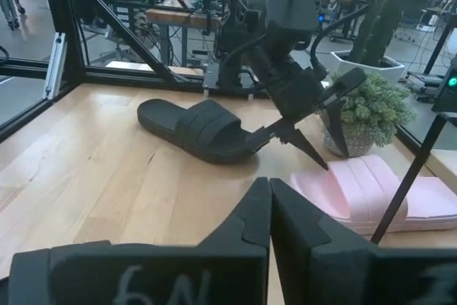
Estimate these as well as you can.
From the tips of the fingers, how far forward along the approach axis is the black slide located at <201, 128>, in mm?
About 315 mm.

Would the hand remain short of the pink slide located at <349, 191> following a 300 mm forward move along its axis? (Y/N)
N.

Please report the left/right offset of the pink slide located at <349, 191> from the gripper. [mm]
122 mm right.

